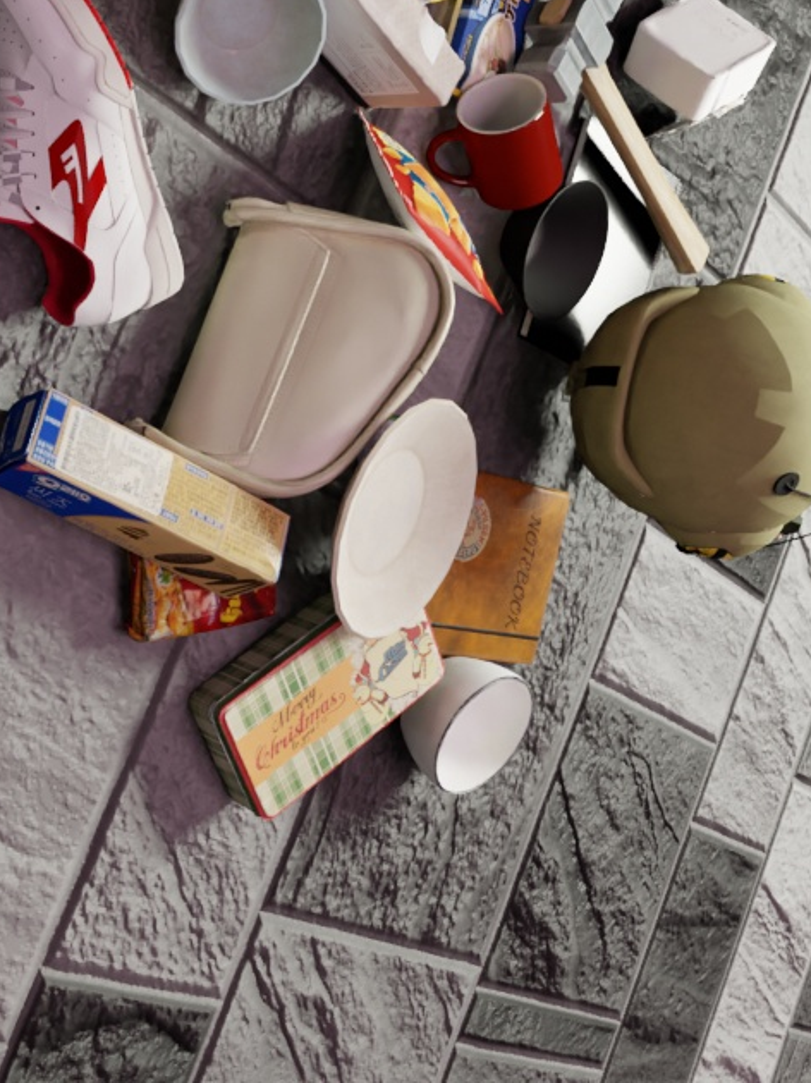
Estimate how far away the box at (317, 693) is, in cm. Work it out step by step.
Edges: (222, 782), (425, 618)
True span: about 20.5 cm
Span in the image = sqrt((425 - 222)^2 + (782 - 618)^2) = 261 px
Focal length: about 1580 px
Depth = focal length * true span / span in the image = 1580 * 20.5 / 261 = 124.1 cm
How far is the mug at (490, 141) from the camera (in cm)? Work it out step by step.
Edges: (425, 152), (561, 152)
True span: about 11.0 cm
Span in the image = 561 - 425 = 136 px
Depth = focal length * true span / span in the image = 1580 * 11.0 / 136 = 127.8 cm
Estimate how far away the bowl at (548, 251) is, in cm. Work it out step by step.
Edges: (560, 190), (560, 318)
True span: about 10.9 cm
Span in the image = 318 - 190 = 128 px
Depth = focal length * true span / span in the image = 1580 * 10.9 / 128 = 134.5 cm
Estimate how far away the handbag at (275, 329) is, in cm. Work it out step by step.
Edges: (361, 218), (248, 491)
True span: about 21.7 cm
Span in the image = sqrt((361 - 248)^2 + (491 - 218)^2) = 295 px
Depth = focal length * true span / span in the image = 1580 * 21.7 / 295 = 116.2 cm
